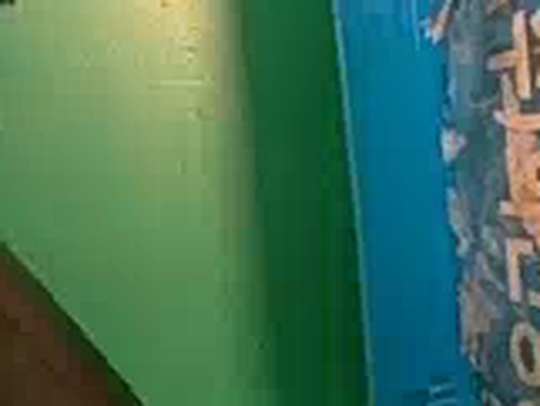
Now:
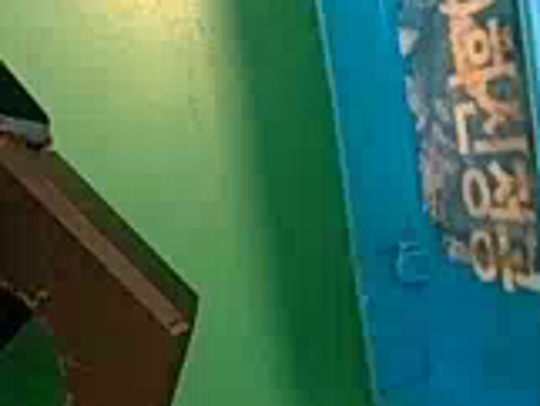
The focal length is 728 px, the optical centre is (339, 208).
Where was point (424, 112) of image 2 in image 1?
[467, 235]
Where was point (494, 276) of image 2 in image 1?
out of view
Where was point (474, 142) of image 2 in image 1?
[529, 291]
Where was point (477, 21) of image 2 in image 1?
out of view
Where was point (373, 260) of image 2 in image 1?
out of view
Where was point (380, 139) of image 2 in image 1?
[412, 260]
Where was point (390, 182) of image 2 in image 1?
[422, 313]
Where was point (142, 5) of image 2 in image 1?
[129, 88]
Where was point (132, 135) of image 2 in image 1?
[106, 247]
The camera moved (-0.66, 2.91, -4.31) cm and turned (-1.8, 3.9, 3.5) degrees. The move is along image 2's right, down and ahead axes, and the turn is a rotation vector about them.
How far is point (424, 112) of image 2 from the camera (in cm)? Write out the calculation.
Same point in image 1: (467, 235)
Lens distortion: small
Corrected for the turn = (467, 235) rotated by (1.8, -3.9, -3.5) degrees = (417, 206)
Parallax in y = 206 - 112 = 94 px
Pixels from centre = 206 - 208 = -2 px
Depth = (focal length * move down - pixels from centre * move ahead) / parallax = (728 * 2.91 - (-2) * (-4.31)) / 94 = (2118.48 - 8.62) / 94 = 2109.86 / 94 = 22.4 cm
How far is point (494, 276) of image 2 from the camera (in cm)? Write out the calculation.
Same point in image 1: out of view, so can't triangulate
Depth by eye ≈ 20.6 cm
